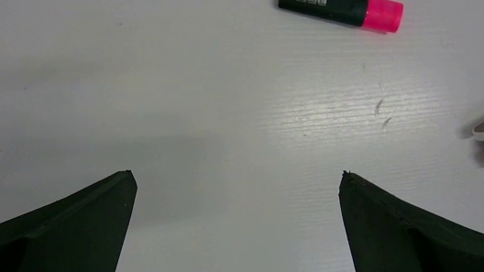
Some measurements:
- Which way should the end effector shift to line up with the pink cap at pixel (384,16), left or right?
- Easy: right.
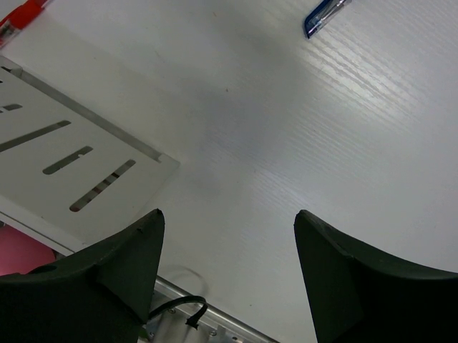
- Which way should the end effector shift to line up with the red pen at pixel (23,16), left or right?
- Easy: left.
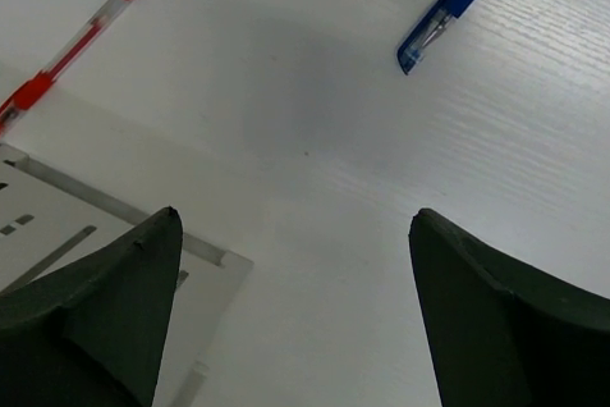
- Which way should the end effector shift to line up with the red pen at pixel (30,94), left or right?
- Easy: left.
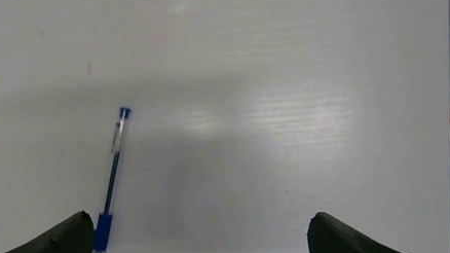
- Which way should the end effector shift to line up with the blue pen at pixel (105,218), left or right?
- Easy: left.
